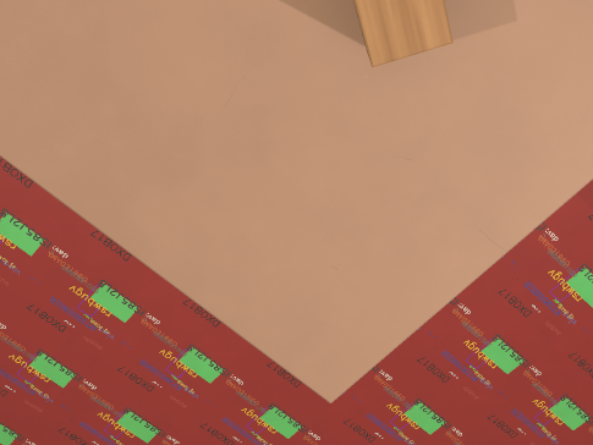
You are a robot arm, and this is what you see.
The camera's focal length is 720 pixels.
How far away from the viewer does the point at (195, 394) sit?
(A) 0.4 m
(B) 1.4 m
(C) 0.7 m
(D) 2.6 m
(B)
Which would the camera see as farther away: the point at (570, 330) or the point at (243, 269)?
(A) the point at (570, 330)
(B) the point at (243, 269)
(A)
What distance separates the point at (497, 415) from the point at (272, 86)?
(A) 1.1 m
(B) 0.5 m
(A)
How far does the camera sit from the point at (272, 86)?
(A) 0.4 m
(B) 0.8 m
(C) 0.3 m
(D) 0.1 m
(A)
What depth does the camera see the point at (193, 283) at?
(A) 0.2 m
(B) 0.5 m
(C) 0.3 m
(B)
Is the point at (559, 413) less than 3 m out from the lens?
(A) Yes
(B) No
(A)
